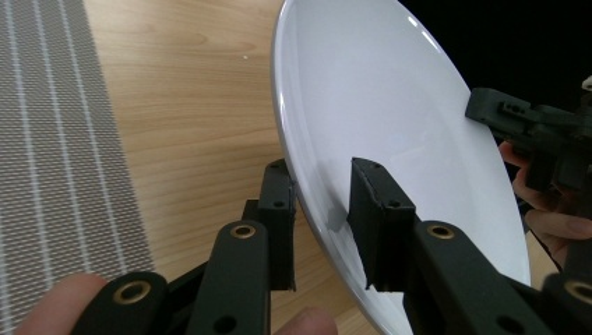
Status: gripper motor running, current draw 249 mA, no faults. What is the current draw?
249 mA
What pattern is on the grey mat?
The grey mat has a woven texture with lighter stripes running along it.
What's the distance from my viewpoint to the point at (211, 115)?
21.2 centimetres.
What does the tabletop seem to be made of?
The tabletop seems to be made of light brown wood or a wood-look laminate.
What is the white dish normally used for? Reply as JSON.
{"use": "serving or holding food"}
